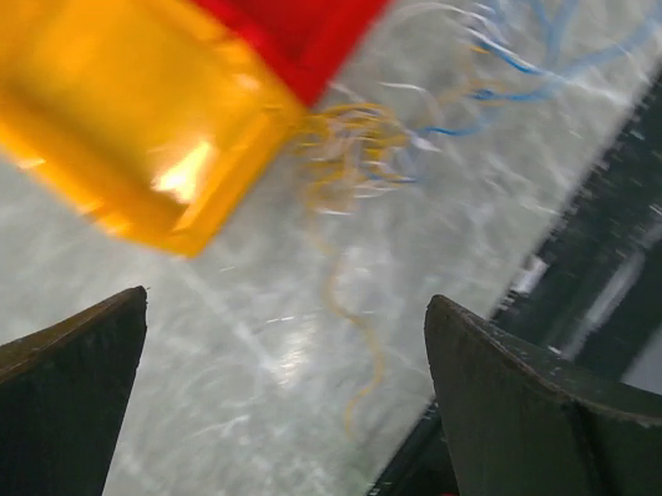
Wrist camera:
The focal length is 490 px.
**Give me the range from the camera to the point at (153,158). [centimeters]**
About 32.3 cm

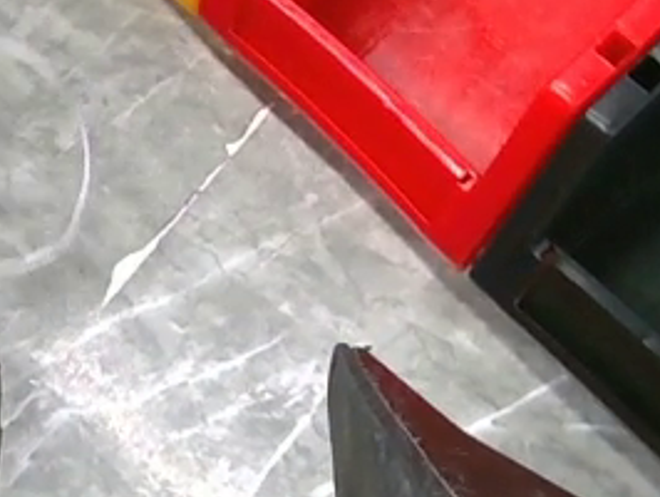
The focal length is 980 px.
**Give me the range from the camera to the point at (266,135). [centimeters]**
About 33.2 cm

